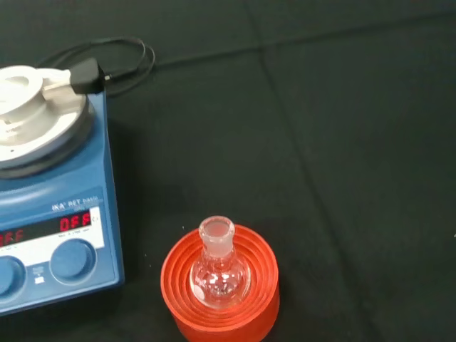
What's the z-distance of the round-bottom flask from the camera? 13.3 in
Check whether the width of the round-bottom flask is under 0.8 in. Nope
